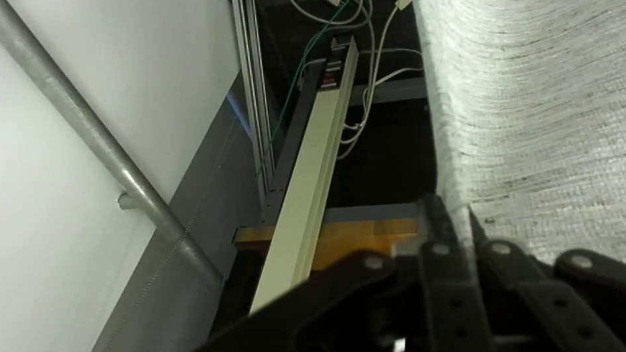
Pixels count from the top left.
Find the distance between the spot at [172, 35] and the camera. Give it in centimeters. That's 116.1 cm.
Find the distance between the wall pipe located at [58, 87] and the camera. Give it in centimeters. That's 80.6 cm.
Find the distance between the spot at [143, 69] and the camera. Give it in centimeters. That's 105.0 cm.
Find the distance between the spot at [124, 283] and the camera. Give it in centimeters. That's 97.1 cm.
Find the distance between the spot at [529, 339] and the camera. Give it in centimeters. That's 9.4 cm.
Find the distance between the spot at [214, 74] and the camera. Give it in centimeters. That's 134.5 cm.
